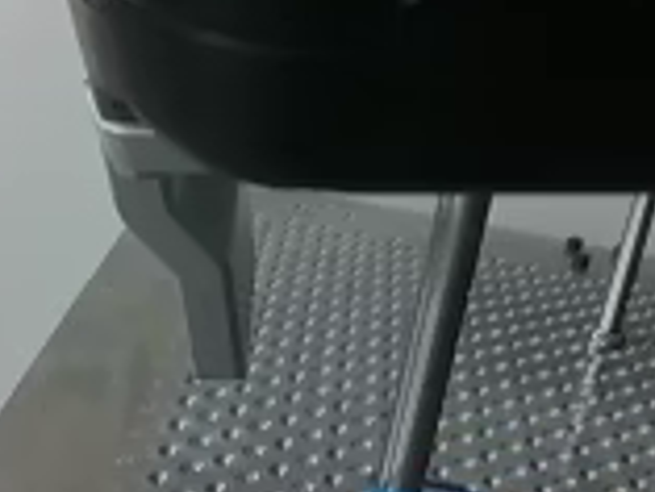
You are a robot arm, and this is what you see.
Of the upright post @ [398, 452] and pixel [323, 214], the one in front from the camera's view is the upright post @ [398, 452].
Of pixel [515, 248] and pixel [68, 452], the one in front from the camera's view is pixel [68, 452].
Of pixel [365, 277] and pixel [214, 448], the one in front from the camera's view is pixel [214, 448].
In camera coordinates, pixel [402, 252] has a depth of 699 mm.
